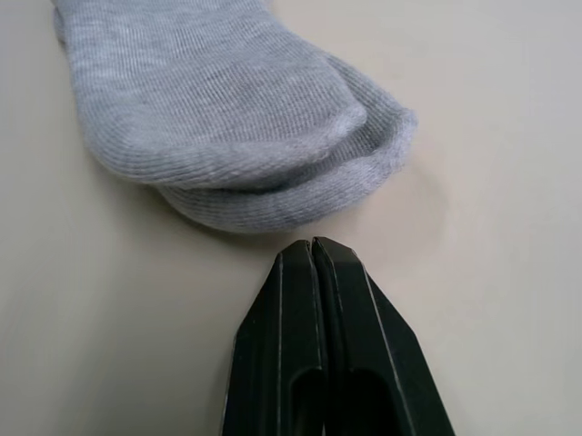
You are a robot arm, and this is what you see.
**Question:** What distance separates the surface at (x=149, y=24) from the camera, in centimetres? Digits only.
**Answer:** 12.6

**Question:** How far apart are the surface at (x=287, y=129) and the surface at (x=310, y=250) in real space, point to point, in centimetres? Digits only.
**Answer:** 3.0

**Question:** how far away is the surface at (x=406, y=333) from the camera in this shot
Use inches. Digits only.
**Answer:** 2.4

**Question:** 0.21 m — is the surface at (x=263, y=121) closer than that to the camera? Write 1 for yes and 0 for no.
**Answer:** 1

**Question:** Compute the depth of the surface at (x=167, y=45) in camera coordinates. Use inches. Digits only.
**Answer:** 4.7

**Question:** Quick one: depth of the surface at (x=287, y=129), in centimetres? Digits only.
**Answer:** 8.9

